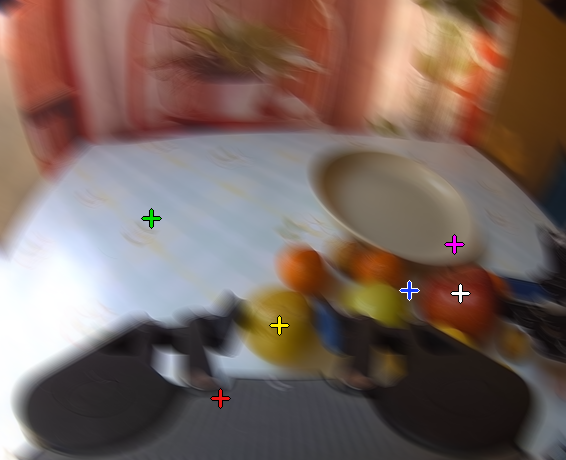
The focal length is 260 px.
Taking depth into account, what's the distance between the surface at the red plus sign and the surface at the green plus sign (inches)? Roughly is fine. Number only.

9

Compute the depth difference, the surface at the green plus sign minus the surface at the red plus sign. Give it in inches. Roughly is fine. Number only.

8

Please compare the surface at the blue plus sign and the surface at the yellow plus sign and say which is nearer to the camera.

surface at the yellow plus sign

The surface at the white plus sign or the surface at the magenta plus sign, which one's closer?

surface at the white plus sign

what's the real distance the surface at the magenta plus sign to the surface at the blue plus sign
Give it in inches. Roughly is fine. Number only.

3

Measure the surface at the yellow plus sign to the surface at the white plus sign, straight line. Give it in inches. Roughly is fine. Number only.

5

